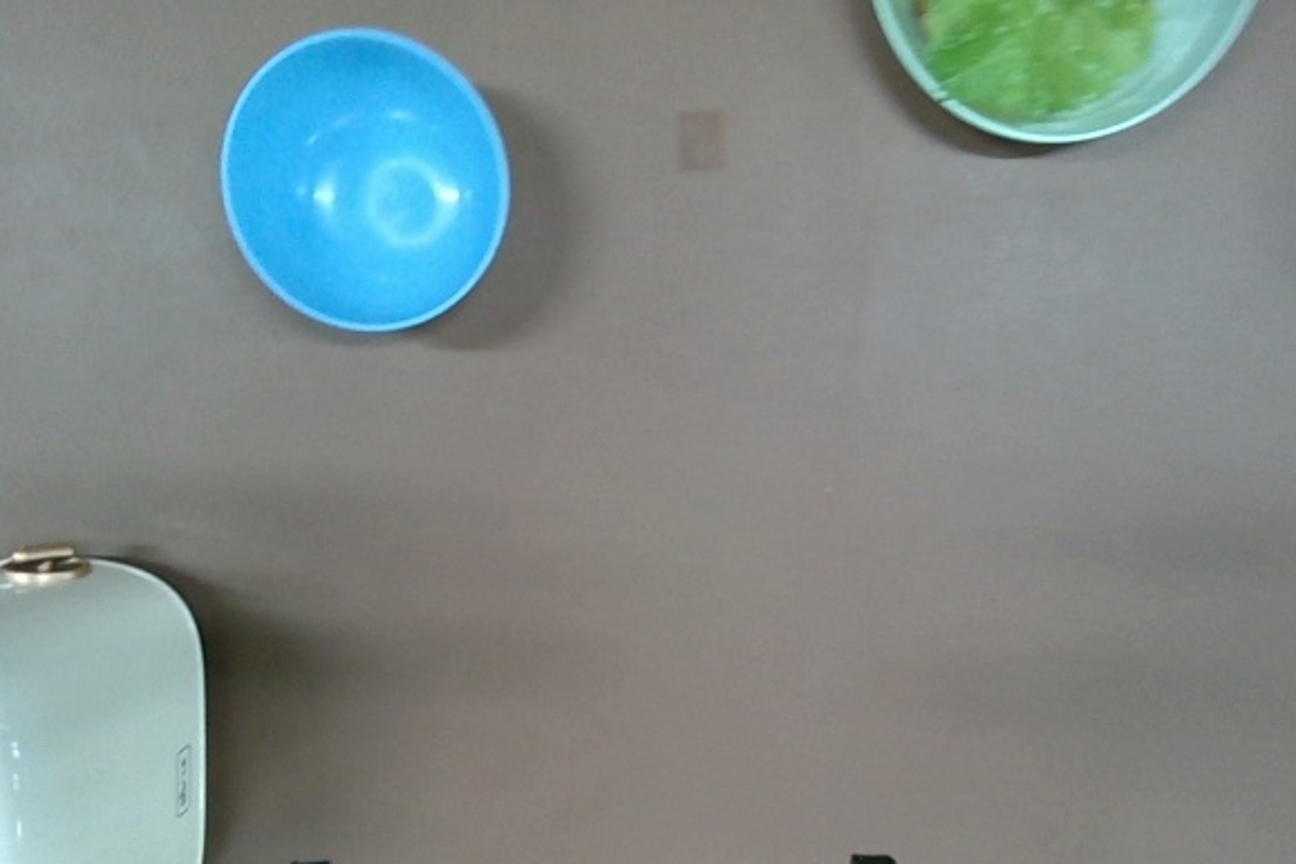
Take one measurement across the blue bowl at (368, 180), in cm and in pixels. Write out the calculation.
Real span ≈ 13.7 cm
Opposite edges: (220, 181), (509, 181)
Apparent span = 509 - 220 = 289 px
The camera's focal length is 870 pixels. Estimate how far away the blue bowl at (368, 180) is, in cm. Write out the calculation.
Depth = focal length × real span / apparent span = 870 × 13.7 / 289 = 41.2 cm
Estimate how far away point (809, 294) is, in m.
0.473
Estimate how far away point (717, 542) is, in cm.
50.1
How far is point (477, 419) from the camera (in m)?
0.485
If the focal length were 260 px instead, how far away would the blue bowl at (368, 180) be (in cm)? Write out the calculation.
Depth = focal length × real span / apparent span = 260 × 13.7 / 289 = 12.3 cm
